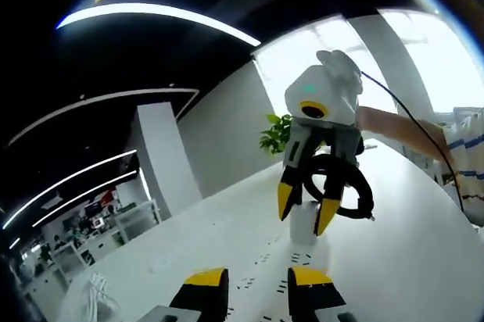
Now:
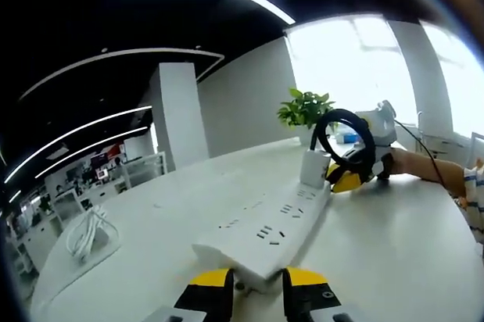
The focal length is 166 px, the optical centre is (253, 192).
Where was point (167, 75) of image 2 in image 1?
[146, 117]
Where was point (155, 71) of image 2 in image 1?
[134, 114]
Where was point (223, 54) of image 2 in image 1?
[197, 88]
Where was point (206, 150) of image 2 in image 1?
[196, 189]
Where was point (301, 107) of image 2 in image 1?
[281, 133]
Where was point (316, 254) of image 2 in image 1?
out of view
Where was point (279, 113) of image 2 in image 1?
[261, 143]
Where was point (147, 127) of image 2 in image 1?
[136, 171]
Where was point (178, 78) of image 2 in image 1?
[158, 119]
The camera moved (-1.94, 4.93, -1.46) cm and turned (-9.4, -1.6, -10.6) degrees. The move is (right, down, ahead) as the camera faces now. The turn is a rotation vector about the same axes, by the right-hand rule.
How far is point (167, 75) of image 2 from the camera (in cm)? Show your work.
Same point in image 1: (146, 117)
Lens distortion: too large to triangulate
Depth by eye ≈ 207.2 cm
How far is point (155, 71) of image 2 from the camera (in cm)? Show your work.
Same point in image 1: (134, 114)
Lens distortion: too large to triangulate
Depth by eye ≈ 201.9 cm
